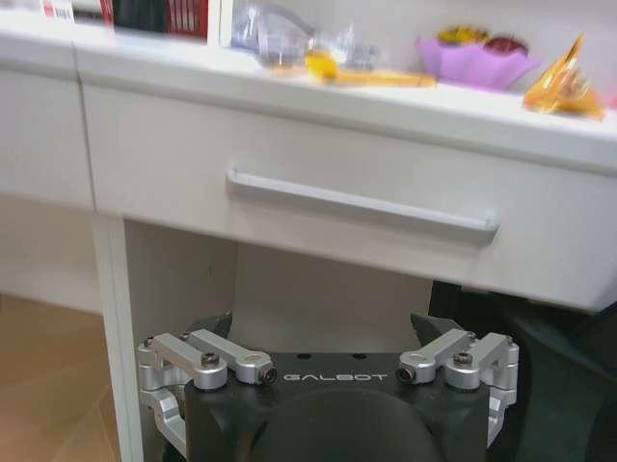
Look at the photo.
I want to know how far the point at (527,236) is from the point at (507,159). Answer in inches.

2.9in

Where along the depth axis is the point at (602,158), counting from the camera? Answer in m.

0.288m

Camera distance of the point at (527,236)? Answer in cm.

32.5cm

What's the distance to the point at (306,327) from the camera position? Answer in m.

0.939m

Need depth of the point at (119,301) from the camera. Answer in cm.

45.2cm

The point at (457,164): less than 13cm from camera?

no

